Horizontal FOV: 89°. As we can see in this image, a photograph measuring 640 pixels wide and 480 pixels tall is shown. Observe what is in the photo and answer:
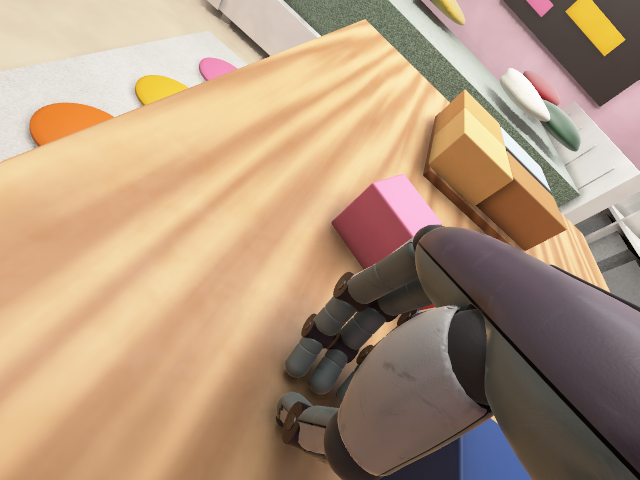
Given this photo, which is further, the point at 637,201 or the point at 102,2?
the point at 637,201

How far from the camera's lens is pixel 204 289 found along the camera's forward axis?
0.182 metres

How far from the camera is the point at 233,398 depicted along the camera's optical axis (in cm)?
16.1

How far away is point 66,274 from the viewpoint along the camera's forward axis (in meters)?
0.148

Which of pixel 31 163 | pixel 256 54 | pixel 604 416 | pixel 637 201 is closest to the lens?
pixel 604 416

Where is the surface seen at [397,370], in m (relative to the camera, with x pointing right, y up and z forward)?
(0.020, -0.033, 0.082)

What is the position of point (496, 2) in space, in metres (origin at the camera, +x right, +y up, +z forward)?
(1.478, 1.989, 2.740)

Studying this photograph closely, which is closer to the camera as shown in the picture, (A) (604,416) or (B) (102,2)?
(A) (604,416)

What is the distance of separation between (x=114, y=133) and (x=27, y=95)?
1.178 metres

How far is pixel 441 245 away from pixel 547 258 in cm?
59.2

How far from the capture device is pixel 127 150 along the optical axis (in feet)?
0.659

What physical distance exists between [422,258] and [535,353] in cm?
5.3

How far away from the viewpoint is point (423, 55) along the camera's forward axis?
1799 millimetres

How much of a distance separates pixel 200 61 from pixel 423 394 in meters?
1.859

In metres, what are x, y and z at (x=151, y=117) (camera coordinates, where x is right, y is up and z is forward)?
(-0.116, 0.085, 0.226)

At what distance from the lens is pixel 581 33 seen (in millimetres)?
2653

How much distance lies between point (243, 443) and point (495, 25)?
3.657 metres

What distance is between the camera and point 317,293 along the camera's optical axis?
8.96 inches

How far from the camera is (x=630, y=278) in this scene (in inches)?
70.72

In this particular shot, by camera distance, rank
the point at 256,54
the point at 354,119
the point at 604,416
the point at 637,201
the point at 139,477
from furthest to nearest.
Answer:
the point at 637,201 → the point at 256,54 → the point at 354,119 → the point at 139,477 → the point at 604,416

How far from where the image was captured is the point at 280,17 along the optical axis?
1865mm

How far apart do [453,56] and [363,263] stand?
2193 mm

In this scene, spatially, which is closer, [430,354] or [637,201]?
[430,354]
